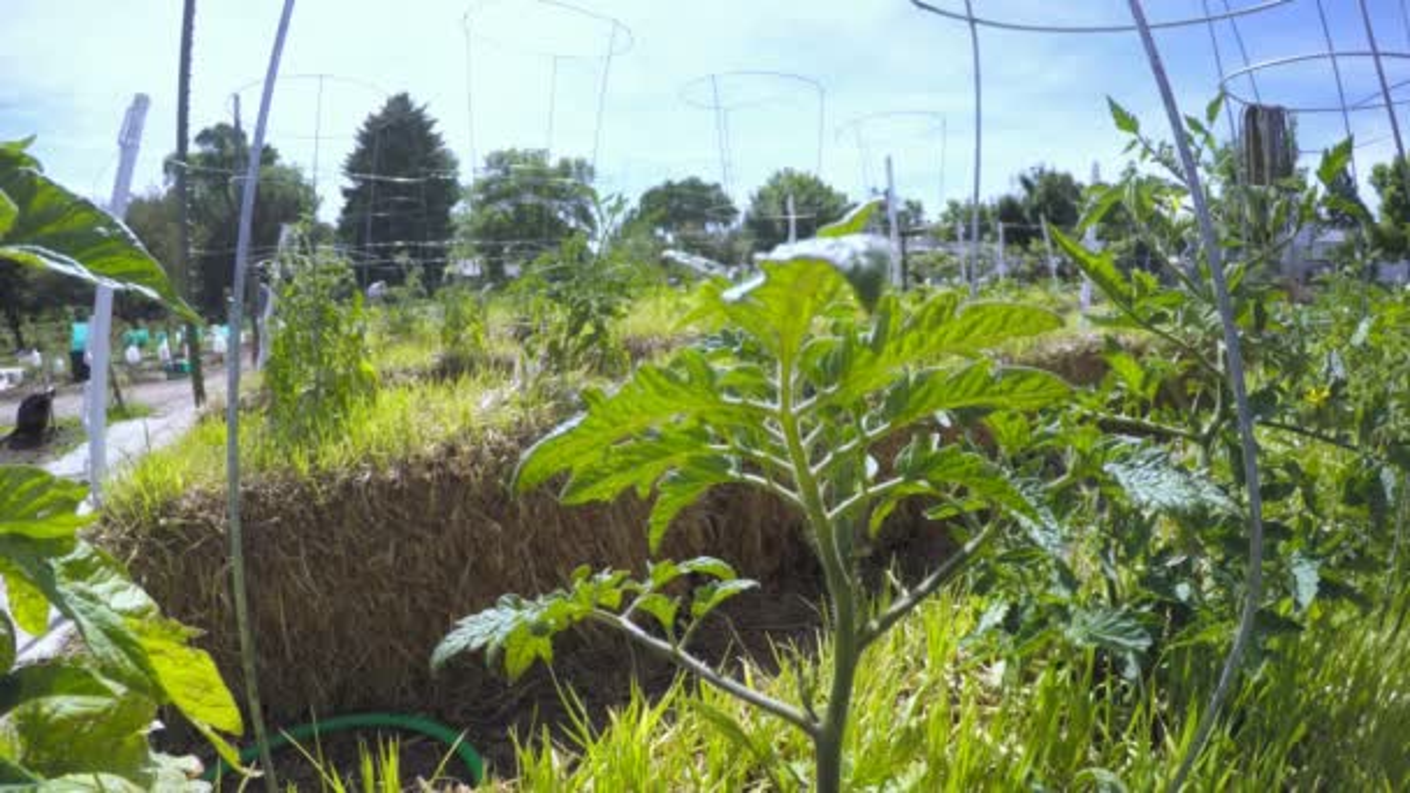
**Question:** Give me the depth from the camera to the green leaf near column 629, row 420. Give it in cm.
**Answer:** 61.5 cm

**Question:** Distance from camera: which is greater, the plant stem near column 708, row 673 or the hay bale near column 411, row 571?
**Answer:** the hay bale

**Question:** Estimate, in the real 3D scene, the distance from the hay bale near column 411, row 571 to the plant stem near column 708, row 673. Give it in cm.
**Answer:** 87.0 cm

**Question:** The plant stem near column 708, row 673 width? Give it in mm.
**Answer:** 9 mm

